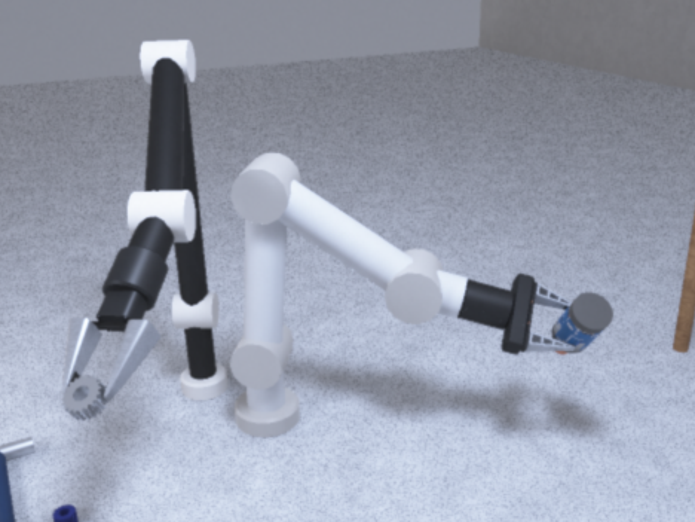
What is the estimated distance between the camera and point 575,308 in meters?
1.01

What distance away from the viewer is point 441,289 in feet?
3.45

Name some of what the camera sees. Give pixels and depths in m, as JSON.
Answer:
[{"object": "bottle", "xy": [582, 321], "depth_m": 1.001}, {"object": "gear", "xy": [83, 397], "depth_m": 0.750}, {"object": "hammer", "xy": [3, 509], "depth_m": 0.994}]

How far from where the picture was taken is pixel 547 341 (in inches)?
41.49

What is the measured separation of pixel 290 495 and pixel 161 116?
568 millimetres

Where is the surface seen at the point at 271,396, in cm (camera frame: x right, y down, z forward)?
(-12.4, 21.9, 116.6)

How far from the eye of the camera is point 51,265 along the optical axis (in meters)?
1.85

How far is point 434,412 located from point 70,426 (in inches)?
24.25

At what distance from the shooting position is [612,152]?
2.71 metres

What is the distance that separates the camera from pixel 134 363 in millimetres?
756

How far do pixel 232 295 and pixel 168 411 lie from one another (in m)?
0.46

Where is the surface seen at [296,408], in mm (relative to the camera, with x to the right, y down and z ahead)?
(-85, 242, 1190)

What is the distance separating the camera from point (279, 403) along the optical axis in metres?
1.18

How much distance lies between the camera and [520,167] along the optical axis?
256.4cm
